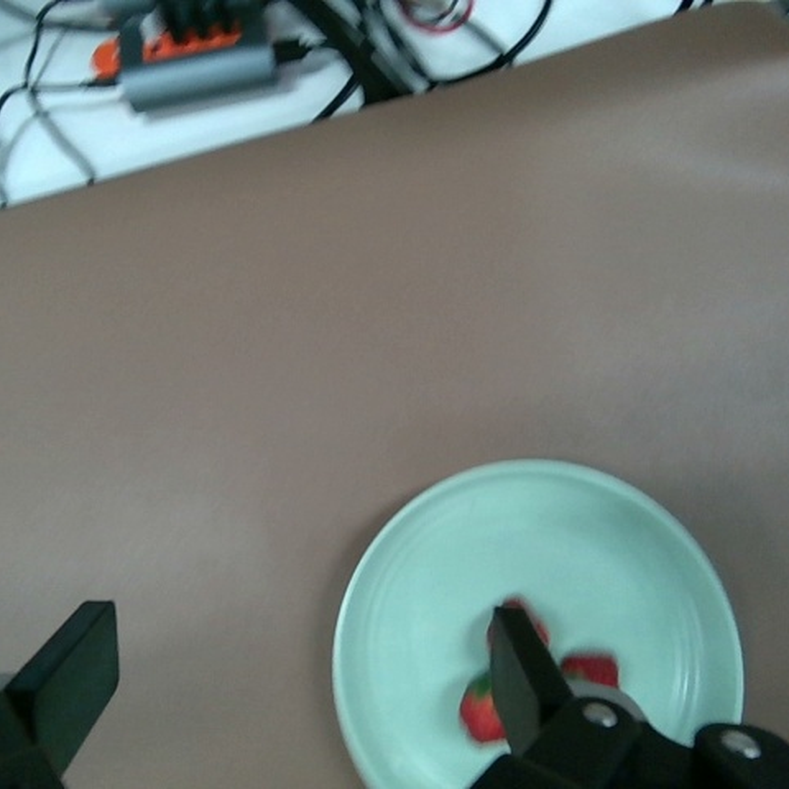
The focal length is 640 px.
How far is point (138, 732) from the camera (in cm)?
34.5
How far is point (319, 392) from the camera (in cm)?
36.4
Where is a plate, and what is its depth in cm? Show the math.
Location: (561, 535)
Endpoints: (334, 654), (716, 579)
Apparent size = sqrt((716 - 334)**2 + (654 - 579)**2) = 389 px
Actual size ~ 19.3 cm
Distance = focal length * actual size / apparent size = 640 * 19.3 / 389 = 31.8 cm
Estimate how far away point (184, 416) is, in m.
0.37
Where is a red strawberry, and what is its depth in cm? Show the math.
Location: (480, 719)
Endpoints: (471, 683), (486, 741)
Apparent size = sqrt((486 - 471)**2 + (741 - 683)**2) = 60 px
Actual size ~ 2.8 cm
Distance = focal length * actual size / apparent size = 640 * 2.8 / 60 = 29.9 cm
